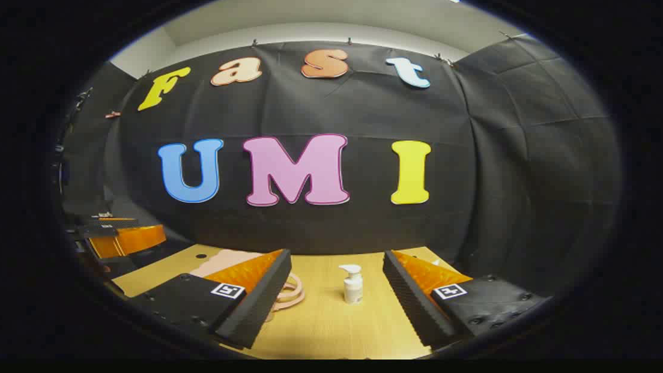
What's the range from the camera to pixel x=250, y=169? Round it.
Approximately 67 cm.
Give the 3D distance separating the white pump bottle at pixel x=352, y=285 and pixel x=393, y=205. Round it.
Approximately 40 cm.
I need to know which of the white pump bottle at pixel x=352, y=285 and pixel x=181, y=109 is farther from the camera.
Pixel x=181, y=109.
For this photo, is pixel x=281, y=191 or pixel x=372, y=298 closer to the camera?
Pixel x=372, y=298.
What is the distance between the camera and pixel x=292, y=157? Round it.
Approximately 67 cm.
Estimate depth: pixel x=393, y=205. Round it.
Approximately 70 cm.
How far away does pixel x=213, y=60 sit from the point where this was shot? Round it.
Approximately 61 cm.
